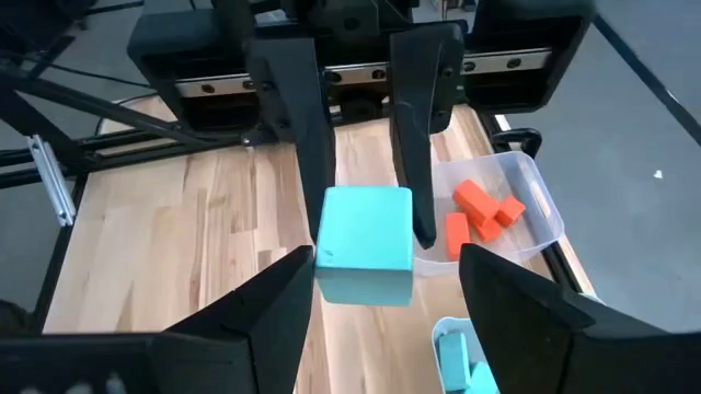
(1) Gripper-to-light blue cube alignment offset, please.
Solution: Left: 0.8cm and up: 0.1cm.
